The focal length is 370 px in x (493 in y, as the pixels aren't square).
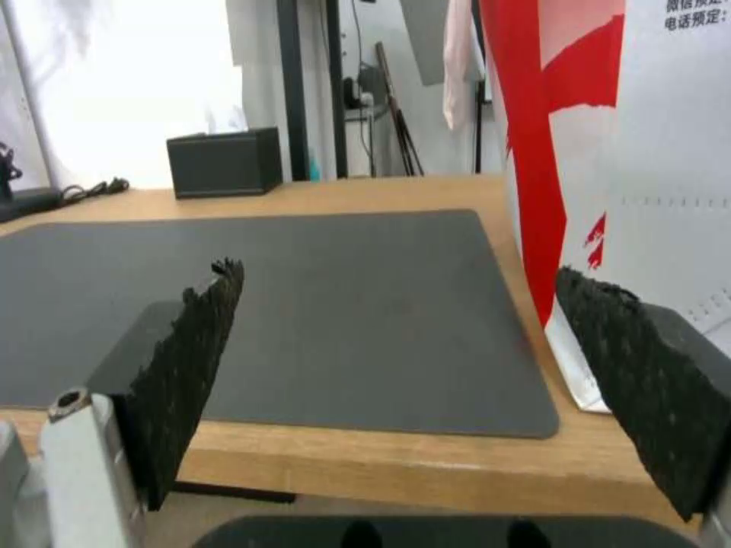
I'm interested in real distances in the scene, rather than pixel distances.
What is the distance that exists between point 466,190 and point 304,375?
0.49m

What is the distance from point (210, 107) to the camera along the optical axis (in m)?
0.79

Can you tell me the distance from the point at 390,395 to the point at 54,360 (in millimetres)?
301

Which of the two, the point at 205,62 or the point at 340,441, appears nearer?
the point at 340,441

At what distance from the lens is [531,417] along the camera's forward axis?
0.23 meters

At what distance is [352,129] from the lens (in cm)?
200.5

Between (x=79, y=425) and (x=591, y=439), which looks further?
(x=591, y=439)

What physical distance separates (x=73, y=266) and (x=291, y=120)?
23.03 inches

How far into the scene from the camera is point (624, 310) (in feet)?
0.30

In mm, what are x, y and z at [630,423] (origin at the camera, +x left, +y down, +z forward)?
(-65, 28, 91)

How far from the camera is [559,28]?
8.05 inches

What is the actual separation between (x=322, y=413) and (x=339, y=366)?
43mm

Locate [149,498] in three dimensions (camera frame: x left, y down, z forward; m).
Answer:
(0.046, 0.036, 0.078)

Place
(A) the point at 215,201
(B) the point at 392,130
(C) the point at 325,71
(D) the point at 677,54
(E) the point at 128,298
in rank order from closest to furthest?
(D) the point at 677,54 < (E) the point at 128,298 < (A) the point at 215,201 < (C) the point at 325,71 < (B) the point at 392,130

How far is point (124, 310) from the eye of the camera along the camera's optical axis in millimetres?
389

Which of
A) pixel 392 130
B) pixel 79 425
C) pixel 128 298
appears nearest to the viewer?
pixel 79 425

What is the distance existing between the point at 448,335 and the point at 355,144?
179.9cm

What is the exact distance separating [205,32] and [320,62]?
2.049 ft

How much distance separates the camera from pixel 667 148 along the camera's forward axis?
18.2cm

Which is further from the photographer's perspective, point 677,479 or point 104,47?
point 104,47

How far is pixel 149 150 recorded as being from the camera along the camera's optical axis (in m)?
0.91

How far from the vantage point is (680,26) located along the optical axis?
0.559 feet

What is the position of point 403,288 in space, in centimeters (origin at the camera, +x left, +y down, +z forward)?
(-3.7, 1.3, 38.3)
